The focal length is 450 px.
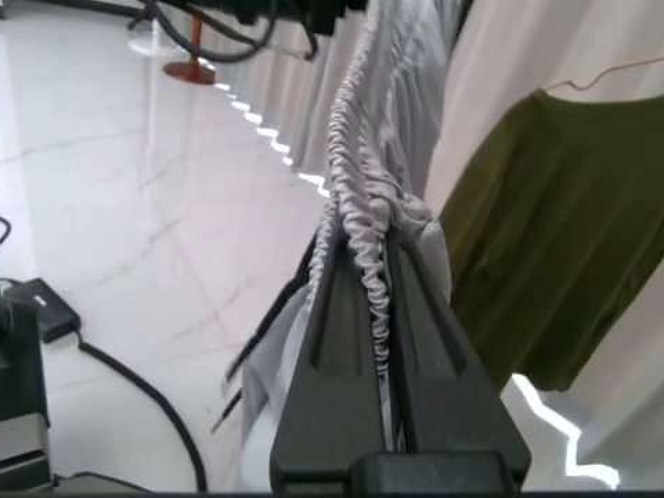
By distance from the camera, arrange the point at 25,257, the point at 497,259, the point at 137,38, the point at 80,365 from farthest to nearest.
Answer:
1. the point at 137,38
2. the point at 25,257
3. the point at 80,365
4. the point at 497,259

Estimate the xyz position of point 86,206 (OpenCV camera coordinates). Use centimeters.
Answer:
(-91.2, -15.6, 165.7)

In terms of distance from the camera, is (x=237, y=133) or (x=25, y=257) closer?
(x=25, y=257)

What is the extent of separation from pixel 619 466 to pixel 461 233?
1.10 meters

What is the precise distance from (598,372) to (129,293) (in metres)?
1.41

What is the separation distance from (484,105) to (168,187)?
50.84 inches

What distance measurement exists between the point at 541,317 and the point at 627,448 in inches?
31.13

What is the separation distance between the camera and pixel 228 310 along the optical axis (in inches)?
56.26

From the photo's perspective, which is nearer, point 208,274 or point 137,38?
point 208,274

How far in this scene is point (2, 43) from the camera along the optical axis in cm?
276.3

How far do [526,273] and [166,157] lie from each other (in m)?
1.88

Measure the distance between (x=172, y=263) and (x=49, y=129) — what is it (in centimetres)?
109.4

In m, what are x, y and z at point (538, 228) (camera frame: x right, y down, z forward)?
(0.279, -0.027, 0.609)

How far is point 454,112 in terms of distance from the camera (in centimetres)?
155.2

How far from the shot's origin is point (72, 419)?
1.03 m

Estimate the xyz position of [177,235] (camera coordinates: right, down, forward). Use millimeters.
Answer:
(-573, -48, 1662)

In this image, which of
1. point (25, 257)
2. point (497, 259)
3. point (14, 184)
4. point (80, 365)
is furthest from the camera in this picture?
point (14, 184)

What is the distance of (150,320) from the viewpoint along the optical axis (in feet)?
4.31

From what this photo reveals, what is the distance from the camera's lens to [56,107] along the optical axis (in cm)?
224.9

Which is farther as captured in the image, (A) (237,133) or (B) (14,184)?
(A) (237,133)

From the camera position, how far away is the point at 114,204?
1.72m

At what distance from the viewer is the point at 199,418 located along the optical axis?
1.11 meters

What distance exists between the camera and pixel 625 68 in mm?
1145
